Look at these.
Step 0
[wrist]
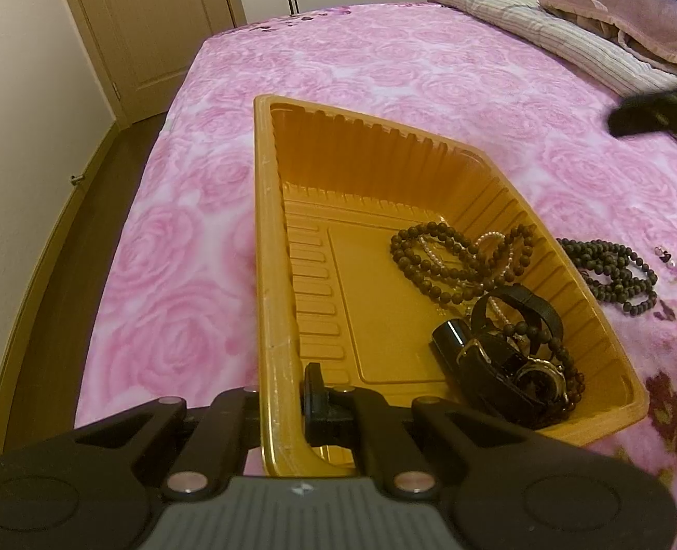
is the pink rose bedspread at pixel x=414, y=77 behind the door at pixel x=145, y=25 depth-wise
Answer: No
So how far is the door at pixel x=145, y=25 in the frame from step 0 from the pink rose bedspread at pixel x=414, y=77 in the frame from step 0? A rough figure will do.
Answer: ~1.79 m
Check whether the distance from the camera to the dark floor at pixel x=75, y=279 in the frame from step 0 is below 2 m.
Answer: Yes
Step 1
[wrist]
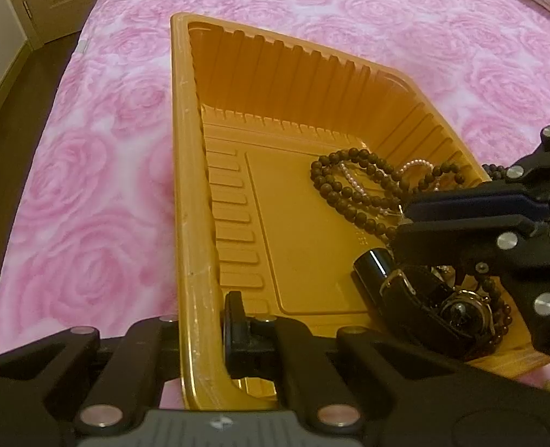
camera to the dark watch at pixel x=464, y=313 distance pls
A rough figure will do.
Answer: ~0.18 m
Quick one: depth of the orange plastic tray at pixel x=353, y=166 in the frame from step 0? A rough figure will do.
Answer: ~0.30 m
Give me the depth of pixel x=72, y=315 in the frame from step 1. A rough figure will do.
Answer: ~0.24 m
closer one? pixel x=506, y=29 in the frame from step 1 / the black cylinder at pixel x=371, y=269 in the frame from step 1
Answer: The black cylinder at pixel x=371, y=269 in the frame from step 1
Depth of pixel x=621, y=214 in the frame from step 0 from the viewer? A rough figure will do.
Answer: ~0.32 m
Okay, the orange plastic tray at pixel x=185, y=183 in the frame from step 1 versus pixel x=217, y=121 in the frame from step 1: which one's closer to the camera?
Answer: The orange plastic tray at pixel x=185, y=183 in the frame from step 1
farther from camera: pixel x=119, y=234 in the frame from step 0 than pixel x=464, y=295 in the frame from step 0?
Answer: Yes
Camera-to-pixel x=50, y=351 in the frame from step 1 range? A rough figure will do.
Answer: ~0.07 m
